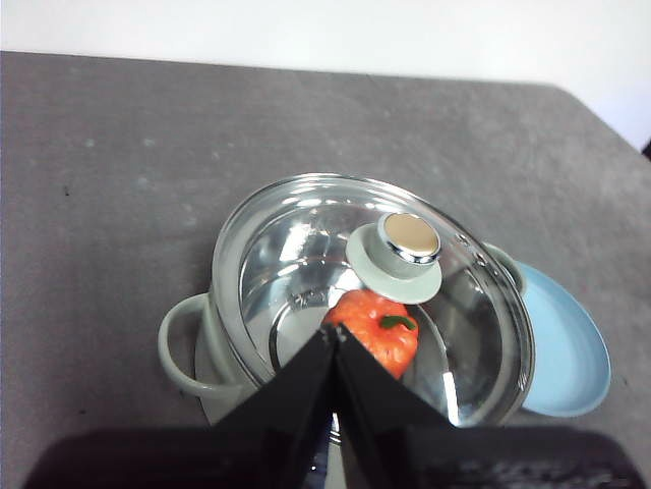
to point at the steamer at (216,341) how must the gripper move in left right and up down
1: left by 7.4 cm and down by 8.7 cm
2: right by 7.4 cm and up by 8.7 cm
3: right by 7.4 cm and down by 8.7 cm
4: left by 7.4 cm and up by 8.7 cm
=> 1: left by 7.4 cm and down by 8.7 cm
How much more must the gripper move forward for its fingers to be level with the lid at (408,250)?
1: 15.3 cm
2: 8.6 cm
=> 1: 15.3 cm
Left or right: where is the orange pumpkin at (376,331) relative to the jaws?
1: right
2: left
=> 1: right
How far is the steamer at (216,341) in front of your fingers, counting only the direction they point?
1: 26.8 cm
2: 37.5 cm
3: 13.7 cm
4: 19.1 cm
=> 3: 13.7 cm
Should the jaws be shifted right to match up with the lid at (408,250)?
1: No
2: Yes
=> 2: Yes
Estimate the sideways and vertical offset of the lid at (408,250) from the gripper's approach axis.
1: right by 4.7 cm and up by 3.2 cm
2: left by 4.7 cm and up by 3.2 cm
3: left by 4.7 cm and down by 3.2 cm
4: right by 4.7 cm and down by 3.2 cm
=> 4: right by 4.7 cm and down by 3.2 cm
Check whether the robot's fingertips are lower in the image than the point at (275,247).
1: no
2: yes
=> 2: yes
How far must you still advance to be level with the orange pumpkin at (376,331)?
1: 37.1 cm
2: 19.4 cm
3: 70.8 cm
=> 2: 19.4 cm
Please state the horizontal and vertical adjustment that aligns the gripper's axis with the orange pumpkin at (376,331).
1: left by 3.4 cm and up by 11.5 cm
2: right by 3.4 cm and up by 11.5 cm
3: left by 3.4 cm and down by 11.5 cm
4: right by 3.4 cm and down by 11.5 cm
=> 4: right by 3.4 cm and down by 11.5 cm
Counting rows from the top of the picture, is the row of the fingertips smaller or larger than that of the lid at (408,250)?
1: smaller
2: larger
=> 2: larger
